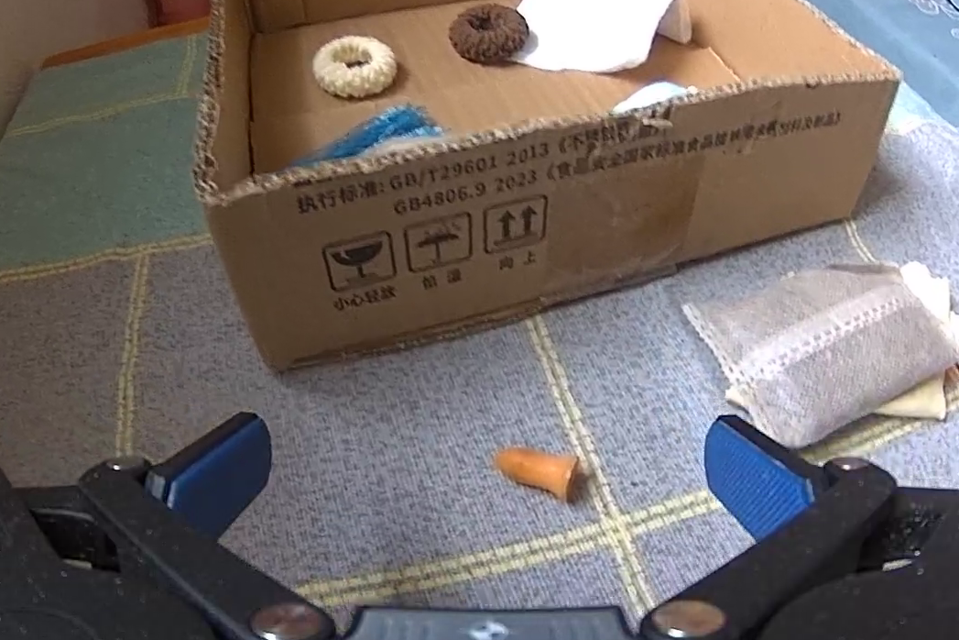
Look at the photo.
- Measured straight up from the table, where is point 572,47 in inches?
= 0.8
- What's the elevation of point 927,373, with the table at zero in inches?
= 0.8
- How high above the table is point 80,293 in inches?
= 0.0
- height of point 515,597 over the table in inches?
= 0.0
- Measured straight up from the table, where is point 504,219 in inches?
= 1.9
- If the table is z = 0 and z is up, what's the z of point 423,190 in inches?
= 2.6
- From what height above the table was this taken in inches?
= 7.5
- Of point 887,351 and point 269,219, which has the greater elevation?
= point 269,219
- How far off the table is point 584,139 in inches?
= 2.9
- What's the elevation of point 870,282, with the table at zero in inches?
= 1.0
